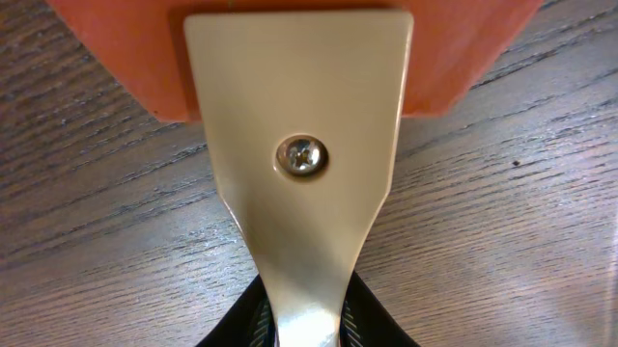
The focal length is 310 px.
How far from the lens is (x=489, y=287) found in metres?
0.098

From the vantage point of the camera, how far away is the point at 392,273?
9.5 cm

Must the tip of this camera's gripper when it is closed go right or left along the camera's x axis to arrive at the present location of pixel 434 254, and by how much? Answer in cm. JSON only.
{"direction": "right", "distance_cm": 3.7}

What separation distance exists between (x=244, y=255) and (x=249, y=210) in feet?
0.115

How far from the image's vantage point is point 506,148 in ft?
0.242

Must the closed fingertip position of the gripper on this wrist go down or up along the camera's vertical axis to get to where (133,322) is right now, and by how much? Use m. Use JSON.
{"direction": "down", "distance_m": 0.018}

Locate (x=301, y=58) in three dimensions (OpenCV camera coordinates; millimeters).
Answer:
(-1, -18, 47)

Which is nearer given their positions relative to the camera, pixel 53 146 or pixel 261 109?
pixel 261 109

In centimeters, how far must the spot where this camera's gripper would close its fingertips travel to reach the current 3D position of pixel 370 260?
2.1

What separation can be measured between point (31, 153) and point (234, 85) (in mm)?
62

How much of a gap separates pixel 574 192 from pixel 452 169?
3.4 centimetres

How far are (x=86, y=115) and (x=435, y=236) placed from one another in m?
0.093

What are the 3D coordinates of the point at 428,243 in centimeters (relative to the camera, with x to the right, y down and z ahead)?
(3.4, 2.0, 8.9)

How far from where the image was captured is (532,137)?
72 mm

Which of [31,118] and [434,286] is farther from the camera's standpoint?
[434,286]

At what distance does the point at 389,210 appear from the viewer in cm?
8.3

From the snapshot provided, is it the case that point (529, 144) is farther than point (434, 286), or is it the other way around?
point (434, 286)

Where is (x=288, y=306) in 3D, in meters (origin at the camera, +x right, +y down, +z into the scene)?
(-0.005, 0.032, 0.075)

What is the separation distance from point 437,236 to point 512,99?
1.57 inches

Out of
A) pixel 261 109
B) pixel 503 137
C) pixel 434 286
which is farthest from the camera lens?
pixel 434 286

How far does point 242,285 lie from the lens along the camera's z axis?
0.098 meters

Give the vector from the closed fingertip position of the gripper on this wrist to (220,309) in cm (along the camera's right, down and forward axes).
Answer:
(-2.9, 1.1, 0.9)

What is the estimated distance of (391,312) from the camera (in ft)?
0.342

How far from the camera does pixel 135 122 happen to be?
0.071 metres

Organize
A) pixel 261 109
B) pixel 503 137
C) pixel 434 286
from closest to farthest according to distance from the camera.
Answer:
1. pixel 261 109
2. pixel 503 137
3. pixel 434 286

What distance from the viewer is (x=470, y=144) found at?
7.3 centimetres
